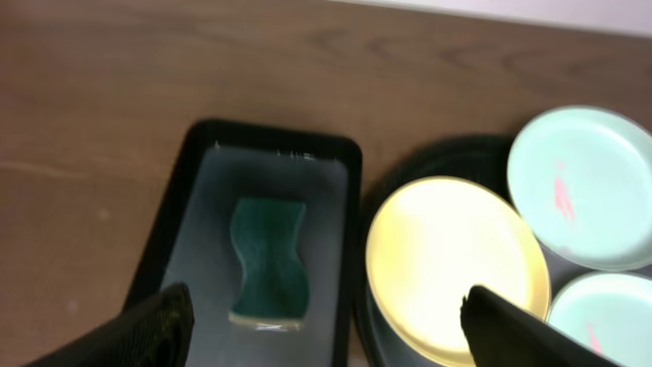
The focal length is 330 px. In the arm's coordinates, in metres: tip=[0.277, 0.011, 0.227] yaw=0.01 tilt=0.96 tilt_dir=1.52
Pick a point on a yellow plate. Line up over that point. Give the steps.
Yellow plate: pixel (451, 241)
Where the gripper would land: (302, 345)
Offset right in the image ≈ 0.156 m
Offset up in the image ≈ 0.102 m
Image right, in the arm's axes = (cos(yaw), sin(yaw)) = (cos(0.01), sin(0.01)) = (1.000, 0.010)
Image up, in the arm's axes = (-sin(yaw), cos(yaw)) = (-0.010, 1.000)
Move = offset right · image right + offset up · image up = 0.156 · (1.000, 0.010) + 0.102 · (-0.010, 1.000) = (0.155, 0.104) m
New position = tip + move = (0.277, 0.011) + (0.155, 0.104) = (0.432, 0.115) m
Distance to move = √(0.155² + 0.104²) = 0.187 m
Lined up before the move (within 0.02 m)? 0.187 ≥ 0.02, so no
